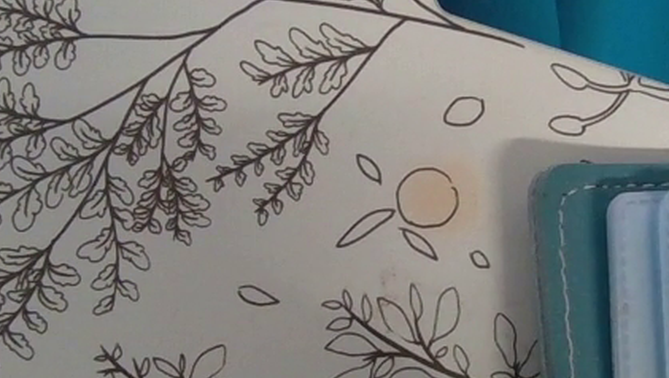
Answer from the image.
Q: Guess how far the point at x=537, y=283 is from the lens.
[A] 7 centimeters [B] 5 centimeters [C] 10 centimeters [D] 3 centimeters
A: C
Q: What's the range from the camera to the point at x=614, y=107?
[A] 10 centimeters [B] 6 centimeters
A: A
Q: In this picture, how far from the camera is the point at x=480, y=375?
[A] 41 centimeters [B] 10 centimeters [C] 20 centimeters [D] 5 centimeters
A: B
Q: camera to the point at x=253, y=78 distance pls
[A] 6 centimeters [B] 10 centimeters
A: B
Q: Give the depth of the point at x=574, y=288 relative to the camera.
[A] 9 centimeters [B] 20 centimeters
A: A
